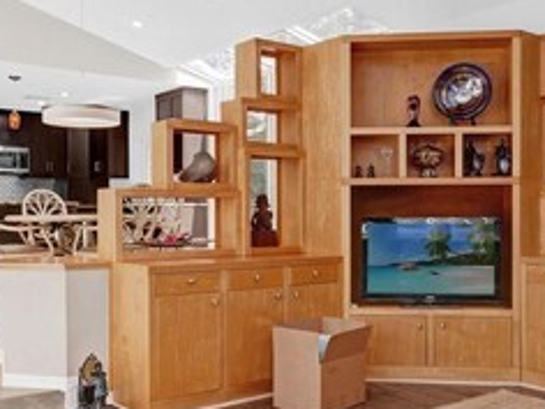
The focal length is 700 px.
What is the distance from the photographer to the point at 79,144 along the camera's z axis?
1066 centimetres

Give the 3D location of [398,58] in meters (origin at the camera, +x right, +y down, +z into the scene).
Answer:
(0.92, -1.06, 5.08)

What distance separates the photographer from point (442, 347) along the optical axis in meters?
4.61

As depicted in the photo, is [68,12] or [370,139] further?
[68,12]

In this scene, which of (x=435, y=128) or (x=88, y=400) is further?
(x=435, y=128)

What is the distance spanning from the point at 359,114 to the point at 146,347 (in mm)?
2321

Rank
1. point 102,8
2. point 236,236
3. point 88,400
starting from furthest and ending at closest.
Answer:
1. point 102,8
2. point 236,236
3. point 88,400

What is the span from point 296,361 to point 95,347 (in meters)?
1.25

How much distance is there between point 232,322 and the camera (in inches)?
166

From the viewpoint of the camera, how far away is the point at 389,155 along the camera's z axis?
5048mm

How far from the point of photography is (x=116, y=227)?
167 inches

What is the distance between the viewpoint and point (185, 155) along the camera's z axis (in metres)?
8.78

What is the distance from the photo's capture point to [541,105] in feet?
15.6

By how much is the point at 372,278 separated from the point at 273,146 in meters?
1.14

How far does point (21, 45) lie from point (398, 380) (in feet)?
17.7

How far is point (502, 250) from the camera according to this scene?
15.4 feet

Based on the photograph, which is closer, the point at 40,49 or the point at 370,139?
the point at 370,139

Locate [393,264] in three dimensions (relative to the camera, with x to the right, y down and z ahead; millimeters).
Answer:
(844, 418, 4771)

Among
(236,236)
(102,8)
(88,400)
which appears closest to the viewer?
(88,400)

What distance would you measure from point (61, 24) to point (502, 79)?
16.5 feet

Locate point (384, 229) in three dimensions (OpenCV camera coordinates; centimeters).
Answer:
(78, 18, 479)

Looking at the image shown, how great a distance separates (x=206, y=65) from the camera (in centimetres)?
830

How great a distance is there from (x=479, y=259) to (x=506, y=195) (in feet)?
1.75
